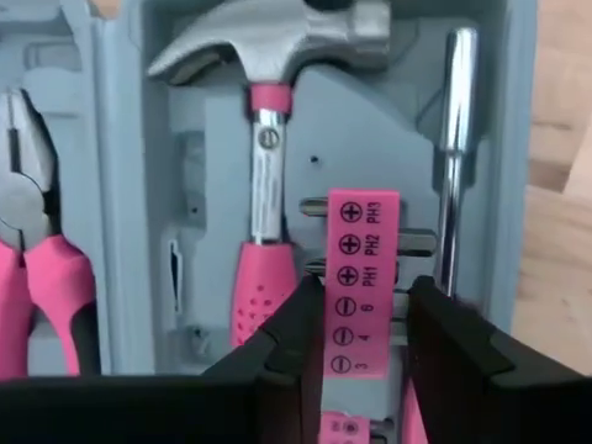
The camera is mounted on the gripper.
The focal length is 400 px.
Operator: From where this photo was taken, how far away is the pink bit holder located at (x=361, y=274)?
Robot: 100 mm
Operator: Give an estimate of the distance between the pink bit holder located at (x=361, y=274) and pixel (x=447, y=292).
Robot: 31 mm
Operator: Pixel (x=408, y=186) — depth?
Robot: 110 mm
